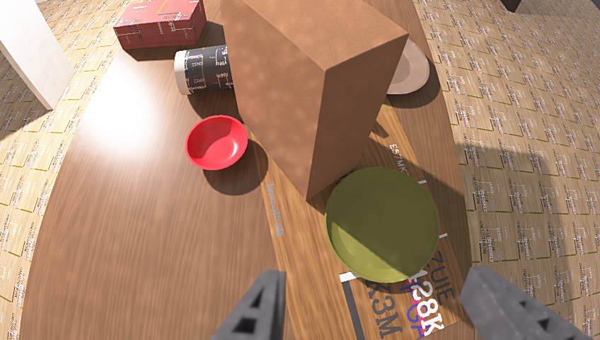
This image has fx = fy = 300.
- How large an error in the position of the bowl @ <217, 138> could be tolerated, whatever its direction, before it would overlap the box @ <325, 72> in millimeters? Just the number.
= 10
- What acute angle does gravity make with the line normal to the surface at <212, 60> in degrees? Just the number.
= 27
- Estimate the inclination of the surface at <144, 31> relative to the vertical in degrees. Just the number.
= 0
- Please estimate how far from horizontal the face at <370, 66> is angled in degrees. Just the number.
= 90
